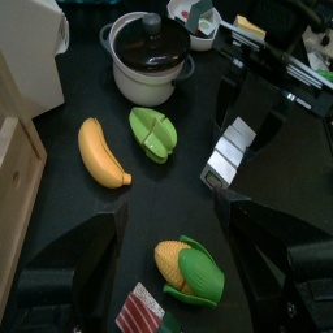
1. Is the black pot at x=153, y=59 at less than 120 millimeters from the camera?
no
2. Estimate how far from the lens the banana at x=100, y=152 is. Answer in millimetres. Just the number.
267
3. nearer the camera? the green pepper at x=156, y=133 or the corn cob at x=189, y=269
corn cob
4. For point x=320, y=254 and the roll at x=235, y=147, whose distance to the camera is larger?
roll at x=235, y=147
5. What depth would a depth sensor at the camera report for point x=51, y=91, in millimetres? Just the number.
295
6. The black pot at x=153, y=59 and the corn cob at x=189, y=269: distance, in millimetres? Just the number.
219
